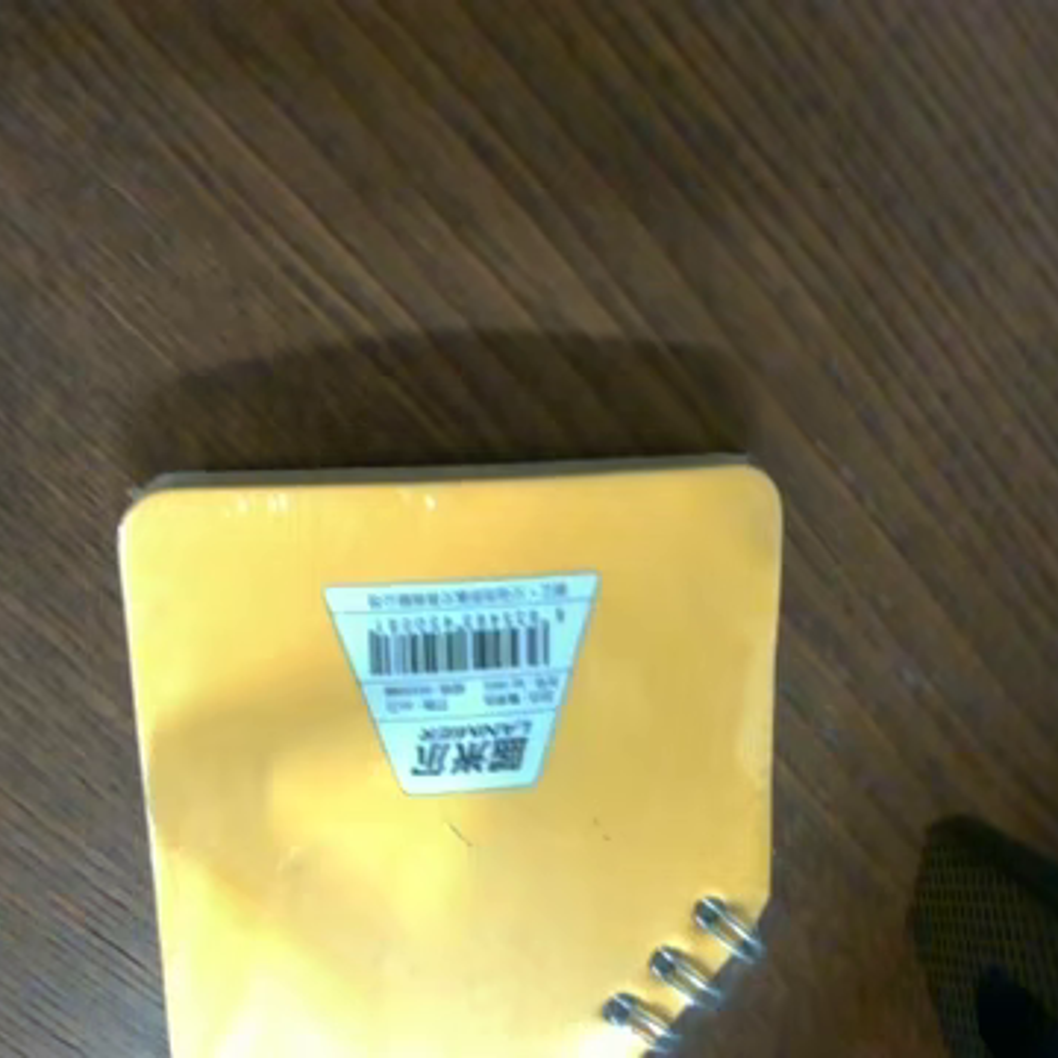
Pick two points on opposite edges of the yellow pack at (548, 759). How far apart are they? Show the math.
Actual span ≈ 7.9 cm
Endpoints: (146, 773), (771, 752)
Span in the image = √((771 - 146)² + (773 - 752)²) = 625 px
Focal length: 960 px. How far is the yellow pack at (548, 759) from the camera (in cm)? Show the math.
Depth = focal length × actual span / span in the image = 960 × 7.9 / 625 = 12.1 cm
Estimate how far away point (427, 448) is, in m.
0.125
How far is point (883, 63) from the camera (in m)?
0.125
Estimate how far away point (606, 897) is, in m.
0.123
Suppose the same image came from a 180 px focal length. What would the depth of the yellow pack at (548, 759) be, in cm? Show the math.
Depth = focal length × actual span / span in the image = 180 × 7.9 / 625 = 2.3 cm
